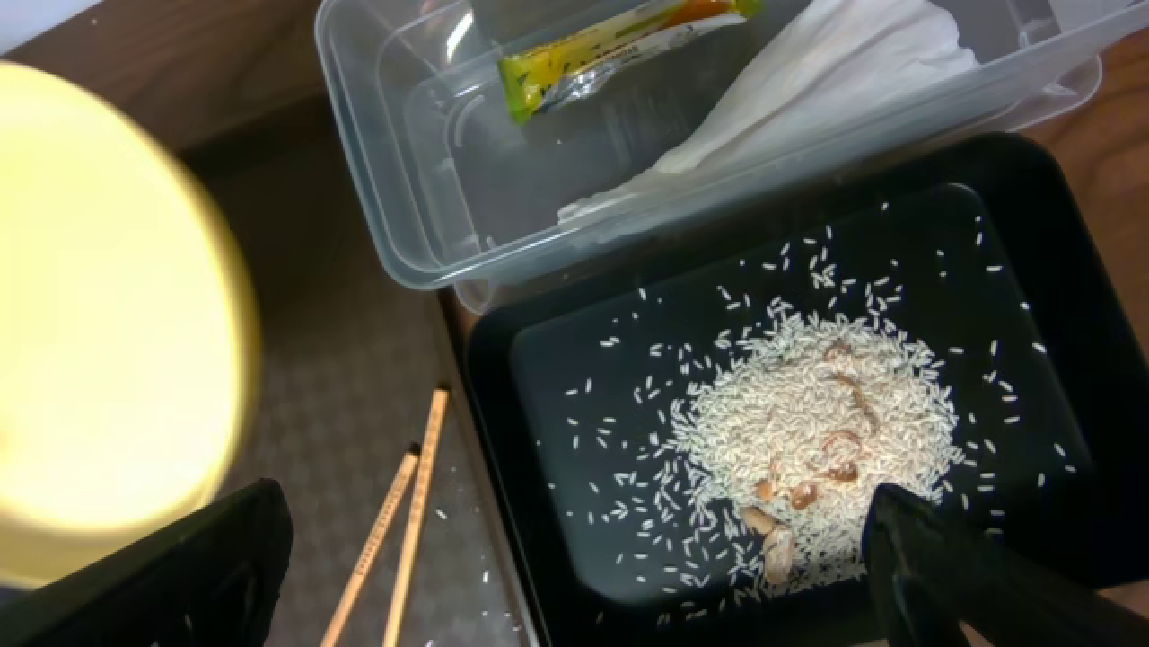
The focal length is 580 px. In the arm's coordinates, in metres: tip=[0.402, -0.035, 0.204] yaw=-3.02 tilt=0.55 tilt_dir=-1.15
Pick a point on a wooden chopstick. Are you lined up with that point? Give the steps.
Wooden chopstick: pixel (437, 414)
Going straight down, the gripper lands at: (643, 426)
Error right in the picture ≈ -0.112 m
Error up in the picture ≈ 0.005 m
Picture right, in the arm's axes = (cos(yaw), sin(yaw)) = (cos(-3.02), sin(-3.02)) = (-0.993, -0.121)
Picture up, in the arm's axes = (-sin(yaw), cos(yaw)) = (0.121, -0.993)
Move = error right * picture right + error up * picture up = -0.112 * (-0.993, -0.121) + 0.005 * (0.121, -0.993) = (0.112, 0.009) m
Target = tip + move = (0.402, -0.035) + (0.112, 0.009) = (0.514, -0.026) m
Distance to move = sqrt(0.112^2 + 0.009^2) = 0.112 m
Lined up (within 0.02 m)? 0.112 >= 0.02, so no
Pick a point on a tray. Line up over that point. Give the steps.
Tray: pixel (982, 189)
Going straight down, the gripper lands at: (643, 426)
Error right in the picture ≈ 0.163 m
Error up in the picture ≈ 0.116 m
Picture right, in the arm's axes = (cos(yaw), sin(yaw)) = (cos(-3.02), sin(-3.02)) = (-0.993, -0.121)
Picture up, in the arm's axes = (-sin(yaw), cos(yaw)) = (0.121, -0.993)
Move = error right * picture right + error up * picture up = 0.163 * (-0.993, -0.121) + 0.116 * (0.121, -0.993) = (-0.148, -0.135) m
Target = tip + move = (0.402, -0.035) + (-0.148, -0.135) = (0.254, -0.170) m
Distance to move = sqrt((-0.148)^2 + (-0.135)^2) = 0.200 m
Lined up before moving (within 0.02 m)? 0.200 >= 0.02, so no
